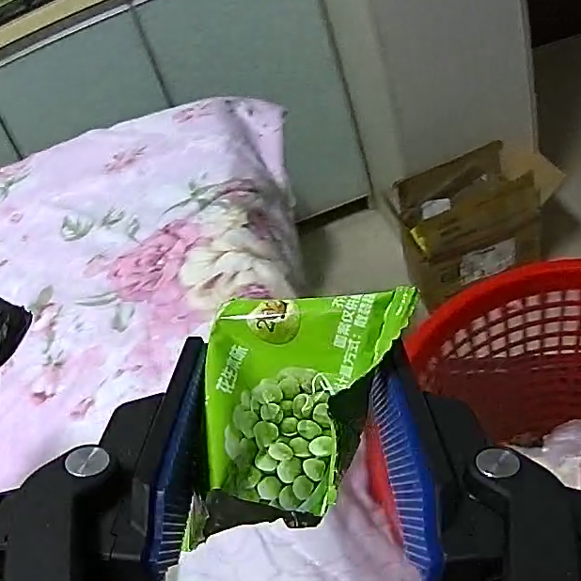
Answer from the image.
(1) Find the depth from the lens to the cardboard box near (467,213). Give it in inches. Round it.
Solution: 41
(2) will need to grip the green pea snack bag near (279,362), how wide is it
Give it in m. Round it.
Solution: 0.03
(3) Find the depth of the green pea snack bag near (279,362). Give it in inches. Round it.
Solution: 4
